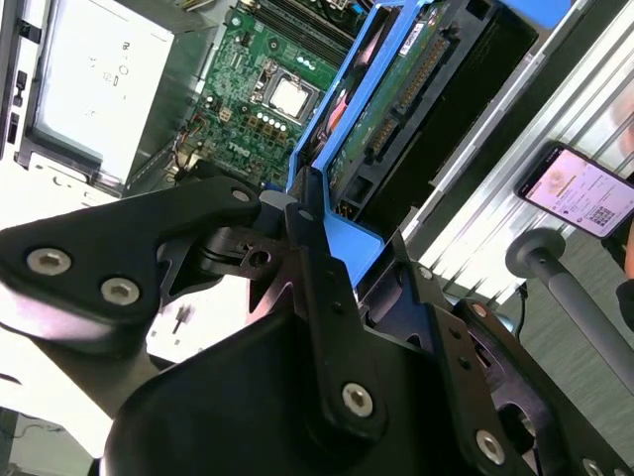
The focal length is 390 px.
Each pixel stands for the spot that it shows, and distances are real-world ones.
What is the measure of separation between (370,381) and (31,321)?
0.058 metres

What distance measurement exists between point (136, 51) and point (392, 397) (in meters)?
0.299

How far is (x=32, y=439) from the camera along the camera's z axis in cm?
187.2

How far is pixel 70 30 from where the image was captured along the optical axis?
0.273 m

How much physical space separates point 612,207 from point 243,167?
0.480 meters

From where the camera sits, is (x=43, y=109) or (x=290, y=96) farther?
(x=290, y=96)

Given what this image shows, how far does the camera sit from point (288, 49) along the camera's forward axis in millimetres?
407

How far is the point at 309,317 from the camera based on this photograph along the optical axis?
0.078m

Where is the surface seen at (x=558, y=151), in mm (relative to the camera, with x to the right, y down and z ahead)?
(290, -101, 465)

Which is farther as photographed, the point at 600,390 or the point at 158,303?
the point at 600,390

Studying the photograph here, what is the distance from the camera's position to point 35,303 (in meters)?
0.060

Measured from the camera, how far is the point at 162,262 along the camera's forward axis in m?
0.093

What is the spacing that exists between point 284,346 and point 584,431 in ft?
0.236

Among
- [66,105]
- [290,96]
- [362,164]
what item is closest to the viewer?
[362,164]

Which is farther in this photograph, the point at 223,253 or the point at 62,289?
the point at 223,253

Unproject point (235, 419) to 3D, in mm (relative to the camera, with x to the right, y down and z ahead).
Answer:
(-13, 29, 60)

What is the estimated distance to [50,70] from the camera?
0.938 feet

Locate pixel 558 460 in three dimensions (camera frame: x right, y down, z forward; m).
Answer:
(0.050, 0.047, 0.081)

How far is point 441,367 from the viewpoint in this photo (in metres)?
0.084

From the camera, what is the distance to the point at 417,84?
0.123 m

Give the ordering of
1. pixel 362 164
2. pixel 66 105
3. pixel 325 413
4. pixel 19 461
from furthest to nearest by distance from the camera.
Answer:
pixel 19 461 > pixel 66 105 > pixel 362 164 > pixel 325 413

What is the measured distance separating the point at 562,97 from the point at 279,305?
492 millimetres

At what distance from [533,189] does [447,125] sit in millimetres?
433
